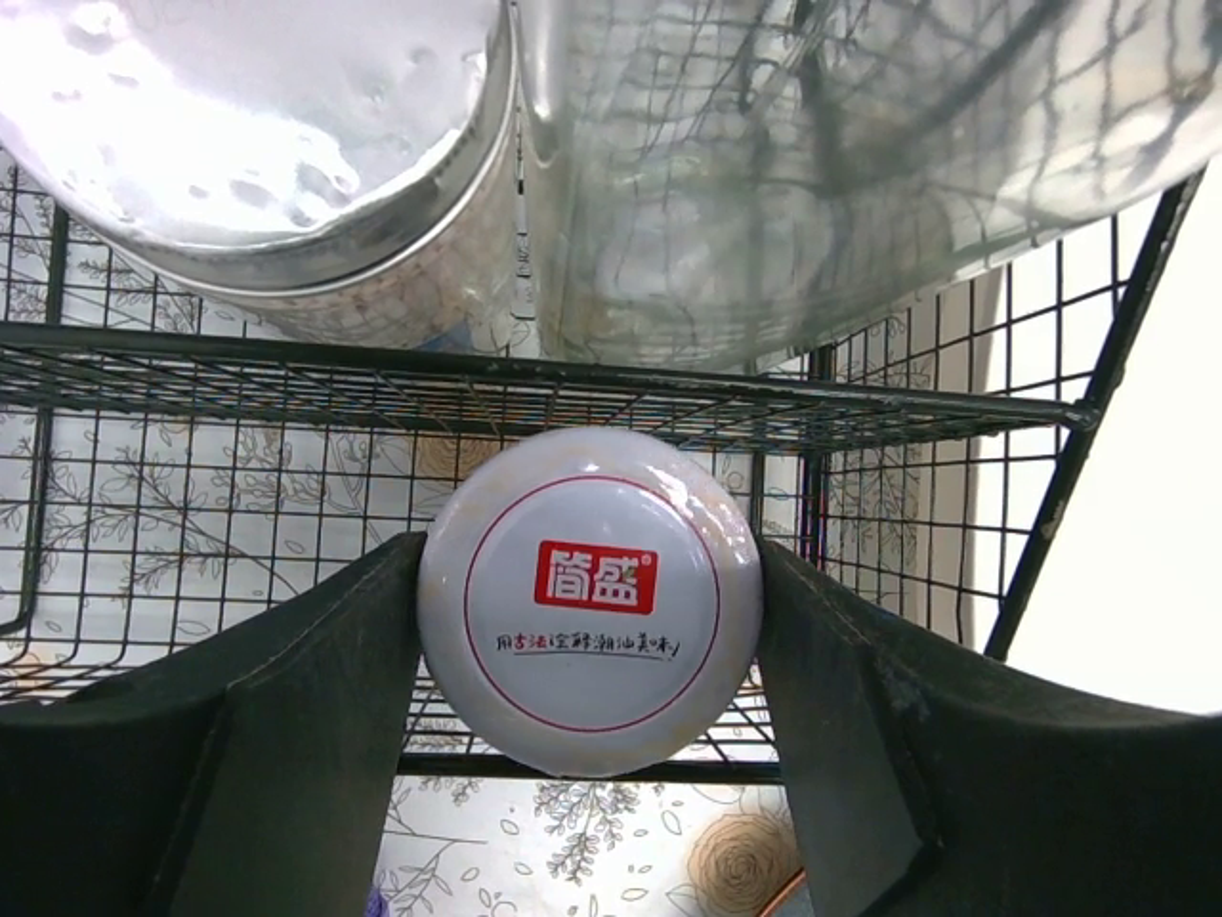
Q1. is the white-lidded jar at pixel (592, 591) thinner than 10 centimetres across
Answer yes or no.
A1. yes

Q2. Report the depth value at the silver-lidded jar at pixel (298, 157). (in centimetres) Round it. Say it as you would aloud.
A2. eight centimetres

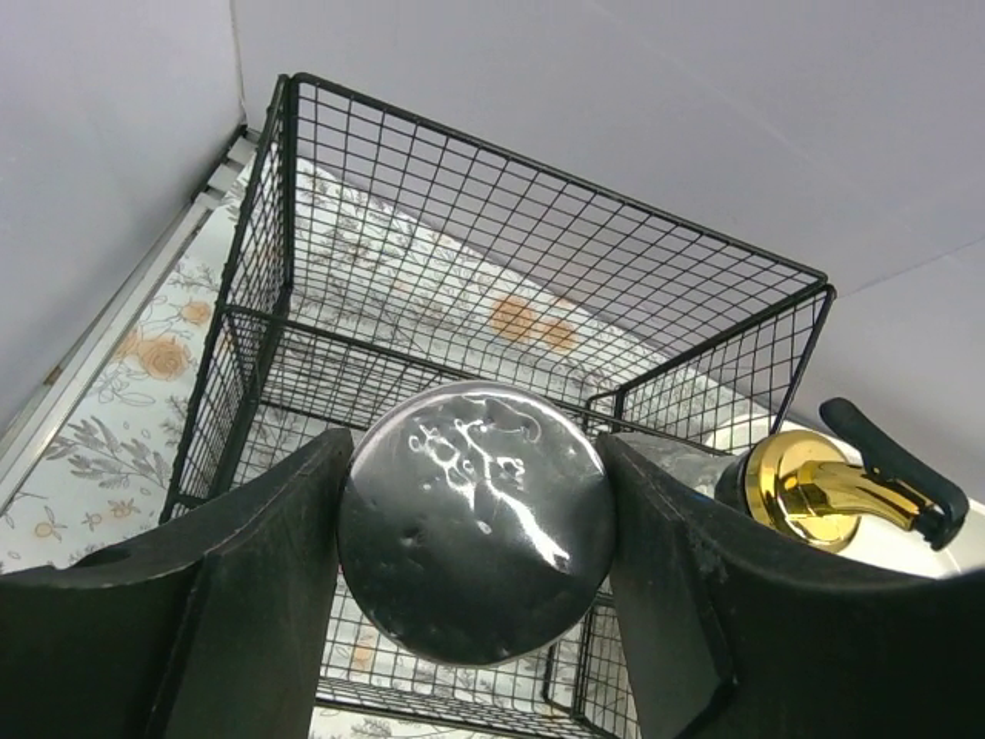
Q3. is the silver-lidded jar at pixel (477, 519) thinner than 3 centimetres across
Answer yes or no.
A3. no

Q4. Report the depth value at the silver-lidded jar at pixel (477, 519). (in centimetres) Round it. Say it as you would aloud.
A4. twelve centimetres

